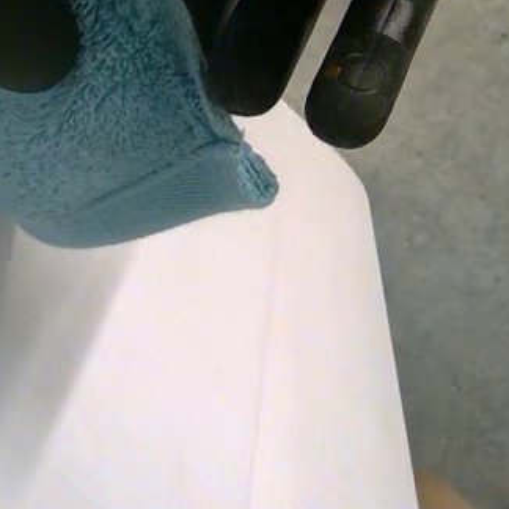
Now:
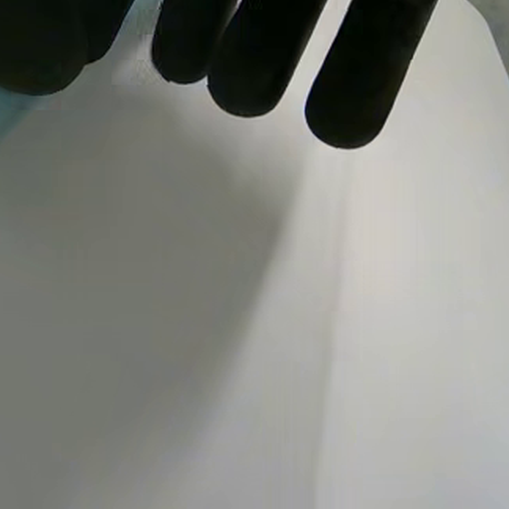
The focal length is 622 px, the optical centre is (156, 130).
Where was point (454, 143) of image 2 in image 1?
[332, 365]
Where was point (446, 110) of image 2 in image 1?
[329, 326]
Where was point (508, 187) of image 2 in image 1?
[368, 403]
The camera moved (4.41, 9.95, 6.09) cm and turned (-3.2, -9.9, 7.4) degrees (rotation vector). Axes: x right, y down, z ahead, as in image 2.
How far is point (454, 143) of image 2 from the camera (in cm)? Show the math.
In image 1: (332, 365)
Lens distortion: small
With the camera's turn undone = (332, 365) rotated by (3.2, 9.9, -7.4) degrees = (479, 308)
Disparity in y = 308 - 143 = 165 px
Pixels from centre = 308 - 130 = 178 px
Depth = (focal length * move down - pixels from centre * move ahead) / disparity = (622 * 9.95 - 178 * 6.09) / 165 = (6188.9 - 1084.02) / 165 = 5104.88 / 165 = 30.9 cm
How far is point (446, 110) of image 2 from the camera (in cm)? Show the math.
In image 1: (329, 326)
Lens distortion: small
With the camera's turn undone = (329, 326) rotated by (3.2, 9.9, -7.4) degrees = (472, 268)
Disparity in y = 268 - 110 = 158 px
Pixels from centre = 268 - 130 = 138 px
Depth = (focal length * move down - pixels from centre * move ahead) / disparity = (622 * 9.95 - 138 * 6.09) / 158 = (6188.9 - 840.42) / 158 = 5348.48 / 158 = 33.9 cm
